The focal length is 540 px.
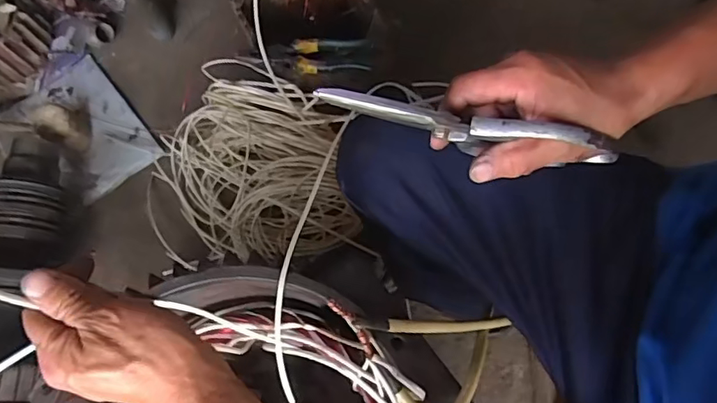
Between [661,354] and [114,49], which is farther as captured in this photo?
[114,49]

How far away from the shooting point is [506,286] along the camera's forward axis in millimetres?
492

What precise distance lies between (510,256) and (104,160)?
2.755 feet

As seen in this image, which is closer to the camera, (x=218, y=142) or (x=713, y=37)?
(x=713, y=37)

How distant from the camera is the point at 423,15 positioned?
1.159 meters

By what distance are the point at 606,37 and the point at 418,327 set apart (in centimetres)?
82.6

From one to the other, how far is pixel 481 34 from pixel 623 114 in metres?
0.855

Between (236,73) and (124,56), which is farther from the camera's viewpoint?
(124,56)

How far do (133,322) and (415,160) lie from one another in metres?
0.262

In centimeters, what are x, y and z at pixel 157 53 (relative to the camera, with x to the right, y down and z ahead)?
(-40.0, -29.5, 107.5)

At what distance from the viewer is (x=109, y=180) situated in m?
1.021

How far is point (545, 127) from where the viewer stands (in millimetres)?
324

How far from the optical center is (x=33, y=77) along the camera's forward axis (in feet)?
3.638

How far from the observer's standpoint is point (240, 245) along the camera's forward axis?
3.057 ft

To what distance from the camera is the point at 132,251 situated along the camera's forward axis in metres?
0.964

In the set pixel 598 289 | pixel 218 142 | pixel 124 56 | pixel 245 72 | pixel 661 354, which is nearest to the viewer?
pixel 661 354

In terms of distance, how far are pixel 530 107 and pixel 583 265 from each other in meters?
0.204

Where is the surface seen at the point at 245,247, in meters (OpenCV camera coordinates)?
(-0.196, 0.079, 0.935)

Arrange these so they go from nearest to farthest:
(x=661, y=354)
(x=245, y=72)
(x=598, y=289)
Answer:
(x=661, y=354)
(x=598, y=289)
(x=245, y=72)

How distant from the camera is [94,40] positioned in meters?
1.093

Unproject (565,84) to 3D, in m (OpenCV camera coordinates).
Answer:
(0.126, -0.071, 0.329)

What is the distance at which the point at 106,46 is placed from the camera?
43.58 inches

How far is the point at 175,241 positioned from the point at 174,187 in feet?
0.370
